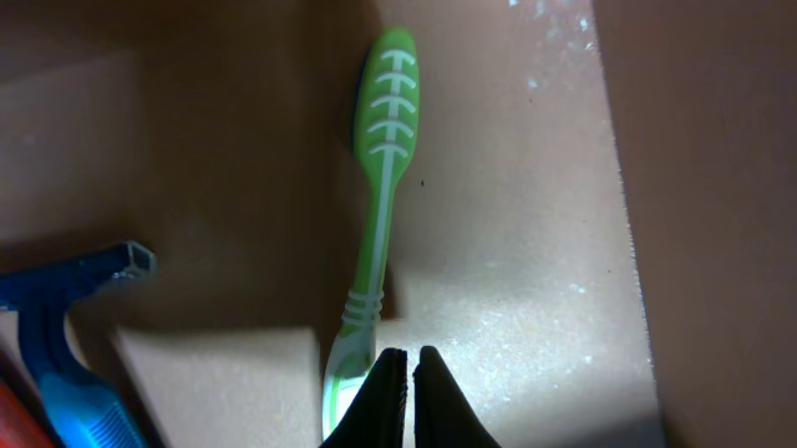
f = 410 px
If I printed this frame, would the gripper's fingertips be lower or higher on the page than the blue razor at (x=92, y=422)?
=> higher
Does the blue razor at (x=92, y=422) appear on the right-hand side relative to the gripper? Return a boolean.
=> false
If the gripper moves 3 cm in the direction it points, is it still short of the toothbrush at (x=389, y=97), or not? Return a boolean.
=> false
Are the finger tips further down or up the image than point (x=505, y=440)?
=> up
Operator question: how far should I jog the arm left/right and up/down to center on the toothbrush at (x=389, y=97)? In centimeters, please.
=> 0.2 cm to the left; 5.9 cm up
